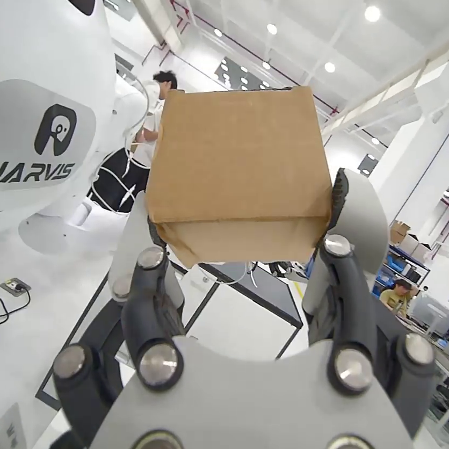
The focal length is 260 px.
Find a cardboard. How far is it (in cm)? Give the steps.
Position in the image: (239, 185)
Opposite edges: (149, 179), (329, 174)
Span in pixels = sqrt((329 - 149)^2 + (179 - 174)^2) = 180 px
Real span ≈ 7.3 cm
Distance = focal length * real span / span in pixels = 260 * 7.3 / 180 = 10.5 cm
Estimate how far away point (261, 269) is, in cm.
131.3
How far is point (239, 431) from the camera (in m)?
0.048
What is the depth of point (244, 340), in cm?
100.0
